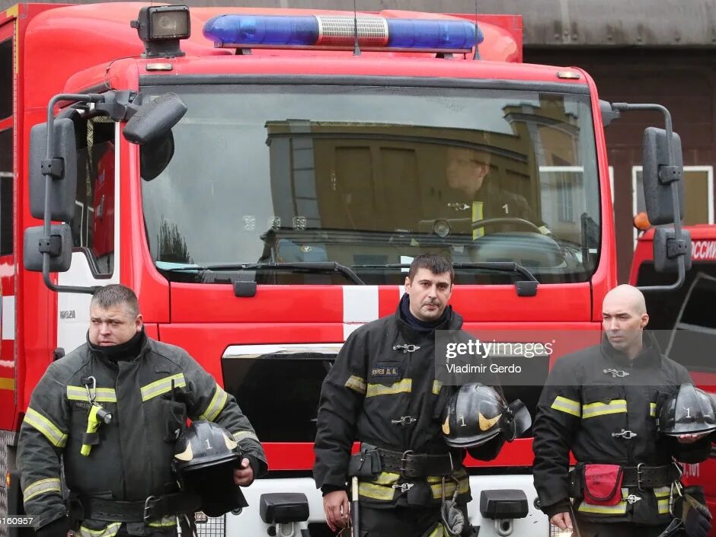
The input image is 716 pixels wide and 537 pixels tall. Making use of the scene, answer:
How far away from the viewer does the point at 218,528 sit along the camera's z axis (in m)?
11.6

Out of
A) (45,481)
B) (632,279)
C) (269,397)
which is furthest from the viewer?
(632,279)

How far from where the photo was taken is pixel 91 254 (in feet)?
41.1

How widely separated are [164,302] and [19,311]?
2220 millimetres

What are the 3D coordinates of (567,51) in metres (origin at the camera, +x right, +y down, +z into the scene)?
(2.12, -2.20, 28.01)

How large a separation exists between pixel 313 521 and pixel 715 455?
4.43 metres

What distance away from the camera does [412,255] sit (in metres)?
12.2

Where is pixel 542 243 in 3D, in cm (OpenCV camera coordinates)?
(83, -11, 1242)

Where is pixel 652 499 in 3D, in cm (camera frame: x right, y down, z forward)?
(116, 91, 1087)

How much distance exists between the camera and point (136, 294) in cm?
1166

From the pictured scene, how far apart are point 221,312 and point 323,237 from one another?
632 mm

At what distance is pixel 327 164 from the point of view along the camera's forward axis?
485 inches

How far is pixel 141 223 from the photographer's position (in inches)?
467

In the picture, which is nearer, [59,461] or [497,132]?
[59,461]

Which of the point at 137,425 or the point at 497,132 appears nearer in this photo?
the point at 137,425

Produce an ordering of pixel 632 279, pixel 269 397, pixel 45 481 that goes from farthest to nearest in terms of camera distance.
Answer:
pixel 632 279, pixel 269 397, pixel 45 481

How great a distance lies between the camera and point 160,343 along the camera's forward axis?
10145 millimetres

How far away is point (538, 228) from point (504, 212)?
17 cm

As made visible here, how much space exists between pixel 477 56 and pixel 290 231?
214cm

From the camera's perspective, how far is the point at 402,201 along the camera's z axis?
485 inches

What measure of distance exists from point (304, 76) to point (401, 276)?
1.08 meters

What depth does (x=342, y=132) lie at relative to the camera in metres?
12.4

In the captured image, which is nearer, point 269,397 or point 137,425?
point 137,425
